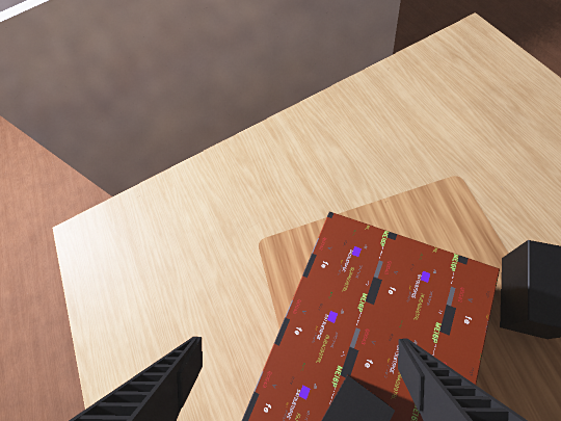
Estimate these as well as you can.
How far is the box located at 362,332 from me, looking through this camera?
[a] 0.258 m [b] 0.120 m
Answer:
a
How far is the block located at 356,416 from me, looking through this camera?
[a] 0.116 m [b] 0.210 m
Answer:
b
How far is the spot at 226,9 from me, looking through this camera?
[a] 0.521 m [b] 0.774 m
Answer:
a
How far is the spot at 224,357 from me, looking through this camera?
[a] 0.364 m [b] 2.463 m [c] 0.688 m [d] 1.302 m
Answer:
a
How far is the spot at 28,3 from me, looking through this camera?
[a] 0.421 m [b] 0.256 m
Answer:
a
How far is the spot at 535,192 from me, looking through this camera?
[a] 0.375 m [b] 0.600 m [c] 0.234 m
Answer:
a
